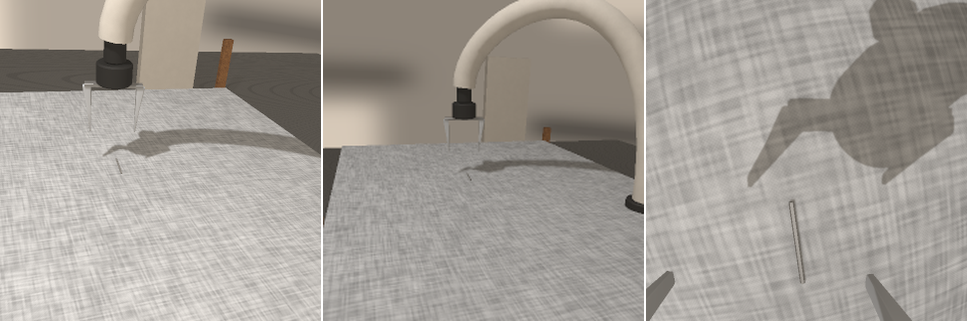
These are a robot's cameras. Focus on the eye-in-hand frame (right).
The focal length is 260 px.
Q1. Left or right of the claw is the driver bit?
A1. right

